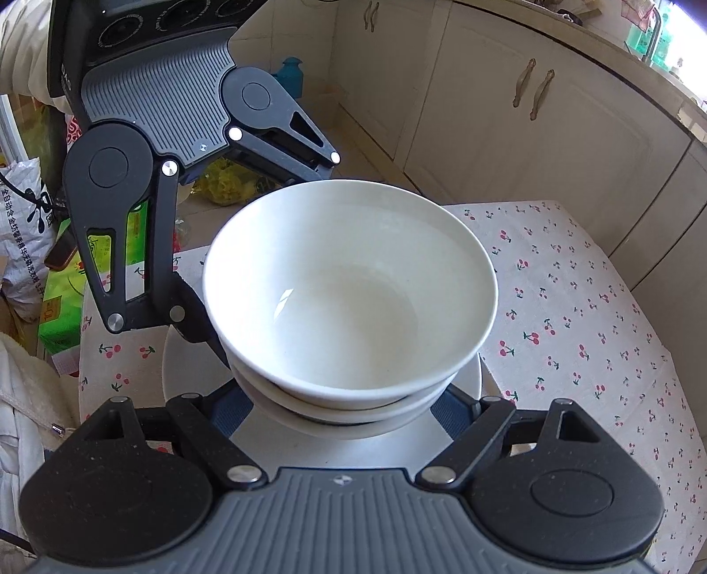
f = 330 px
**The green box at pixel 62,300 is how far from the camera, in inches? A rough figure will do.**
17

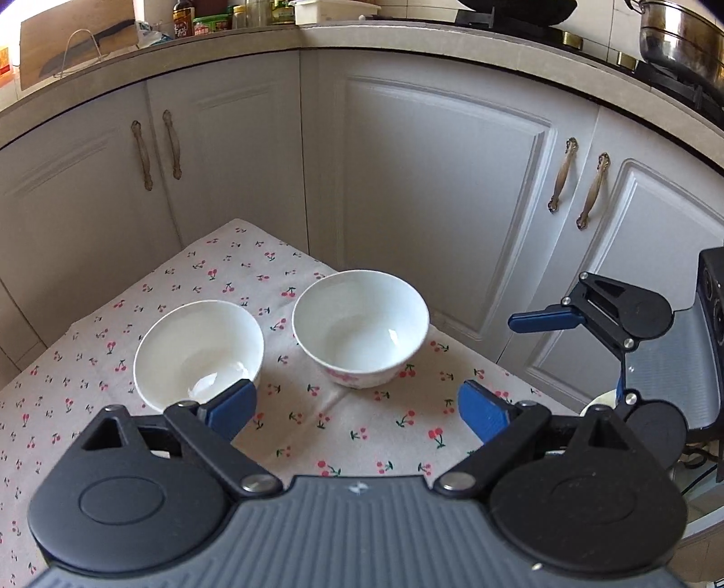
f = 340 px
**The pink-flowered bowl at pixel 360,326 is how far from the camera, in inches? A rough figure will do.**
13

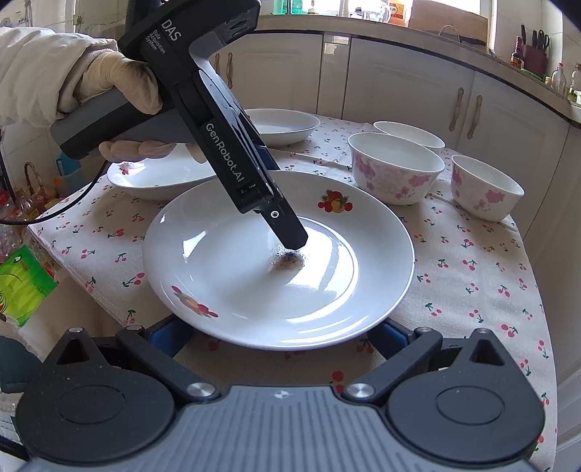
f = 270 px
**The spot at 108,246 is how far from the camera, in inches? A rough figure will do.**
8

